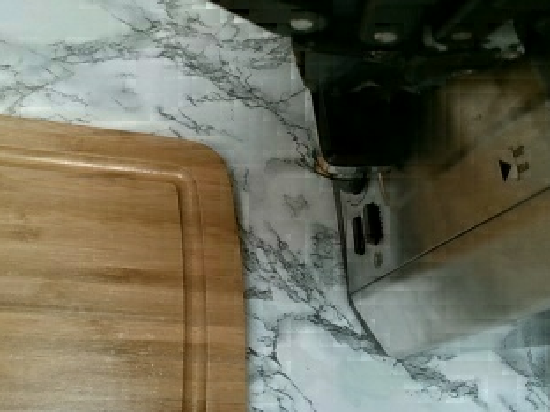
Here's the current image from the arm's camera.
How far is pixel (x=402, y=242) from me, looking through this camera? Use inches. A rough figure will do. Tell me briefly.
Answer:
I'd estimate 7 inches.
How far away does pixel (x=89, y=192) sit from the point where this was shot? Use inches. A rough figure will do. Tell me briefly.
Answer:
It's about 9 inches away.
Tell me which of pixel (x=14, y=358) and pixel (x=111, y=67) sits nearer to the lens. Tell me briefly.
Answer:
It looks like pixel (x=14, y=358) is nearer.
